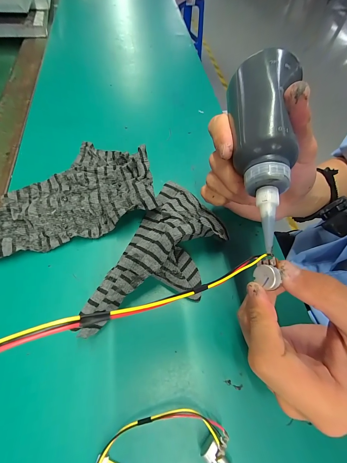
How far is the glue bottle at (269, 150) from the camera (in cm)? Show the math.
Edges: (277, 48), (268, 253)
Real size ≈ 14.7 cm
Size in pixels = √((277 - 268)² + (253 - 48)²) = 205 px
Focal length ≈ 210 px
Depth = focal length × real size / size in pixels = 210 × 14.7 / 205 = 15.1 cm
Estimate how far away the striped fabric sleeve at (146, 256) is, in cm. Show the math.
Edges: (173, 182), (86, 313)
Real size ≈ 14.4 cm
Size in pixels = √((173 - 86)² + (313 - 182)²) = 157 px
Depth = focal length × real size / size in pixels = 210 × 14.4 / 157 = 19.3 cm
